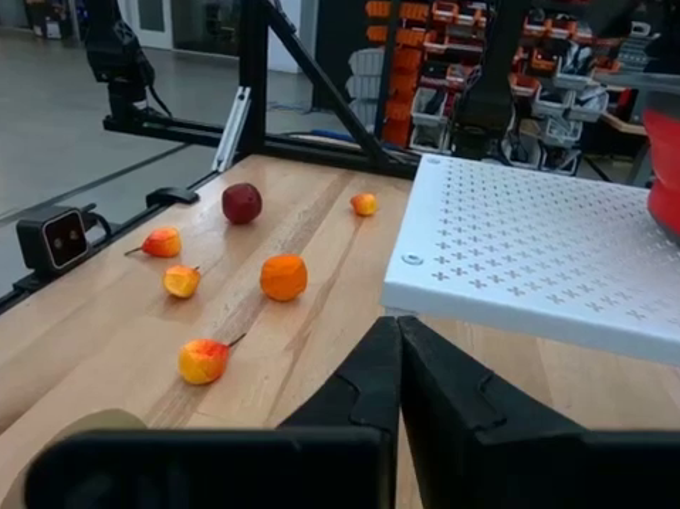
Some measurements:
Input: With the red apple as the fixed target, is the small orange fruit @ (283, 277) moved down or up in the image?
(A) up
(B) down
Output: (A) up
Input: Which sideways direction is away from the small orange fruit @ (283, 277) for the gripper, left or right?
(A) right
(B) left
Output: (A) right
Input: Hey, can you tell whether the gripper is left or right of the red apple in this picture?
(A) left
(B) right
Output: (B) right
